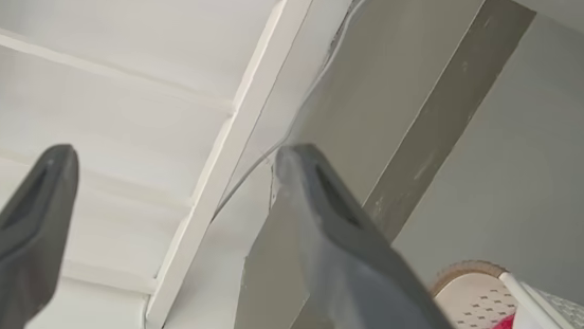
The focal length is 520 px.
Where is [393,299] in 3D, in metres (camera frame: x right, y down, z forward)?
(0.013, 0.019, 0.079)

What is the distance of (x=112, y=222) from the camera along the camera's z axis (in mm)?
972

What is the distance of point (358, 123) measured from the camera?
0.848 m

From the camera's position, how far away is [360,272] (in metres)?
0.083

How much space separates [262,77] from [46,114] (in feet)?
1.537

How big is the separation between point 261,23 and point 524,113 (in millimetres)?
501

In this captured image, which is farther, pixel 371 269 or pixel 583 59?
pixel 583 59

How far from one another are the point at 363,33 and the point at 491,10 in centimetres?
25.6

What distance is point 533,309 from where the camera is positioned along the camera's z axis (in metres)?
0.416

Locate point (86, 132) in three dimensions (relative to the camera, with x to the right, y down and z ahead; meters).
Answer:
(-0.407, -0.060, 0.985)

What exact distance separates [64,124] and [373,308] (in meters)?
1.002

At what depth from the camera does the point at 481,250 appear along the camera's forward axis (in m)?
0.675

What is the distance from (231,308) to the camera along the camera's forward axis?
1064 millimetres

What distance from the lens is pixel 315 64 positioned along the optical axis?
1.007 metres

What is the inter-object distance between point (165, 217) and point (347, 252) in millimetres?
978

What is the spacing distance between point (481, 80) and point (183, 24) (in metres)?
0.523

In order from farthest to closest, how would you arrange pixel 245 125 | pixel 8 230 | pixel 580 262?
pixel 245 125, pixel 580 262, pixel 8 230

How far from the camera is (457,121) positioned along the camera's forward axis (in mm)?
740

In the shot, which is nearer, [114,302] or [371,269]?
[371,269]

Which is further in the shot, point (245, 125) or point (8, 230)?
point (245, 125)

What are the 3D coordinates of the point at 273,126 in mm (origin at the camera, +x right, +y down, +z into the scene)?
(-36, -76, 1050)

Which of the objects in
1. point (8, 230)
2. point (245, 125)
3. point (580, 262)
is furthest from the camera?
point (245, 125)

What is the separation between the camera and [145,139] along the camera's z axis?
1035mm
